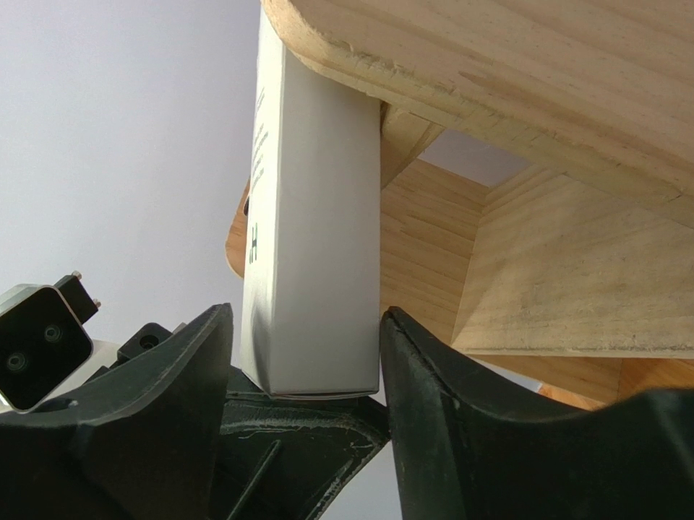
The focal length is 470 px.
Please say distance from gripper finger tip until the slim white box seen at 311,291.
19 millimetres
